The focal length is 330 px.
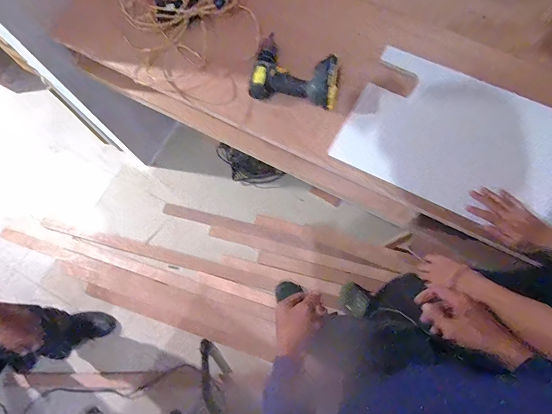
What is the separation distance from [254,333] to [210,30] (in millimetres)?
1112

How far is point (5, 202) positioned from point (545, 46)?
7.435 feet

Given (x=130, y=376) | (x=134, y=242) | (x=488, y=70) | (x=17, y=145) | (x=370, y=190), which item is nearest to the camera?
(x=370, y=190)

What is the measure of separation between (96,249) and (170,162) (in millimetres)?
518

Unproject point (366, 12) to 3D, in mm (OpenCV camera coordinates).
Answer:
(270, -580, 984)

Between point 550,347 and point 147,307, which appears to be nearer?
point 550,347

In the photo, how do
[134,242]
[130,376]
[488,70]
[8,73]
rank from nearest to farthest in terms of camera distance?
[488,70]
[130,376]
[134,242]
[8,73]

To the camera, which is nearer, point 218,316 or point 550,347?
point 550,347

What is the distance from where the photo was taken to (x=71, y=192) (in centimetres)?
179.5

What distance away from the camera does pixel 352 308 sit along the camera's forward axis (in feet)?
4.396

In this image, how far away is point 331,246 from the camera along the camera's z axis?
1511 millimetres

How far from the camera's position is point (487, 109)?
2.692ft

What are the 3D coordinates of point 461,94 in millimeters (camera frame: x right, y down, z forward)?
(457, -278, 812)

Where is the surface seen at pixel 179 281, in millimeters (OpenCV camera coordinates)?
(-423, 324, 1438)

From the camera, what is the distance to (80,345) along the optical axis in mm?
1367

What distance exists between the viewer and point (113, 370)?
1.354 metres

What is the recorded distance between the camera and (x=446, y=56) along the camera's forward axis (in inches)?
38.37

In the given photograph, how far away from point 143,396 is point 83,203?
1.028 m

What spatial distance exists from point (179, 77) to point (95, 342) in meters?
1.166

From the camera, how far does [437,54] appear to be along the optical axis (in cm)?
97.8

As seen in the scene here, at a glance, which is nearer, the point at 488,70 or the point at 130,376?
the point at 488,70

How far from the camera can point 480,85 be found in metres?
0.784

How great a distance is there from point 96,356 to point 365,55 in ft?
5.127
